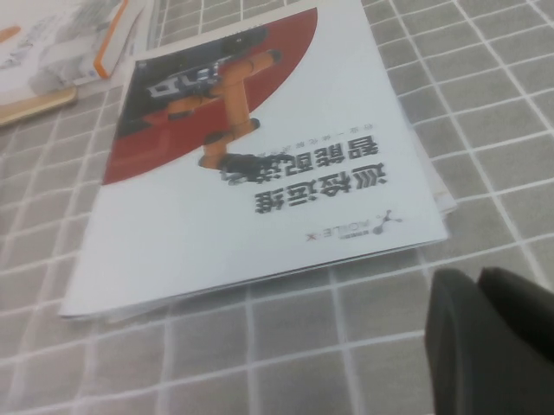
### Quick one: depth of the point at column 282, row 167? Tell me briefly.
325 mm, roughly.

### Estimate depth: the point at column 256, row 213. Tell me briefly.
Depth: 304 mm.

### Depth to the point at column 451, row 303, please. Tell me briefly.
Roughly 99 mm from the viewpoint.

